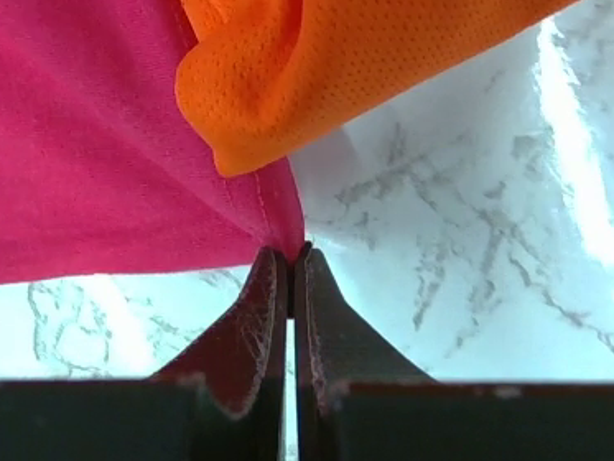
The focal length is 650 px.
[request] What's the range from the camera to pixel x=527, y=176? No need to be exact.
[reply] 6 in
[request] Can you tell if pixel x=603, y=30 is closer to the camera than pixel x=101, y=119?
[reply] Yes
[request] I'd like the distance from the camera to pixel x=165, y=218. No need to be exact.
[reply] 7 in
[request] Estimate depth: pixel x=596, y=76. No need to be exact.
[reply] 5 in
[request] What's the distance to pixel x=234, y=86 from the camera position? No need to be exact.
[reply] 4 in
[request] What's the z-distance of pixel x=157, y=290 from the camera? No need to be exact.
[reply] 7 in
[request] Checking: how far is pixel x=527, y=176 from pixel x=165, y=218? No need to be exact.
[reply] 4 in
